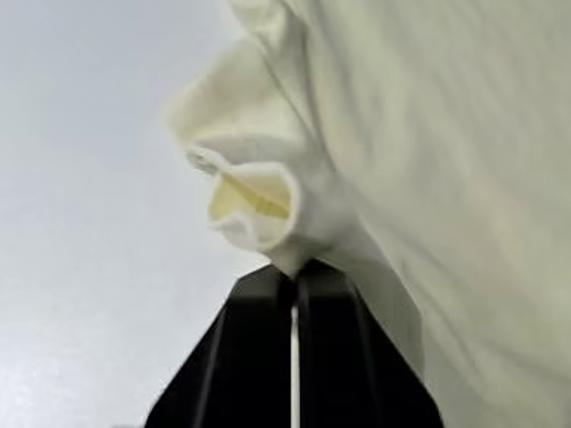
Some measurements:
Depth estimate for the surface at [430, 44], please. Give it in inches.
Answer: ~8.3 inches.
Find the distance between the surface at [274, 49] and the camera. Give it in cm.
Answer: ~17.9 centimeters.
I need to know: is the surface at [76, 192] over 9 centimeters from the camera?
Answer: Yes.
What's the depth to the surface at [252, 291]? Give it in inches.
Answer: ~3.1 inches.
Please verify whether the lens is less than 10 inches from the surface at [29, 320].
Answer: Yes.
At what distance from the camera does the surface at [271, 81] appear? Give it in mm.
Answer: ~179 millimeters.
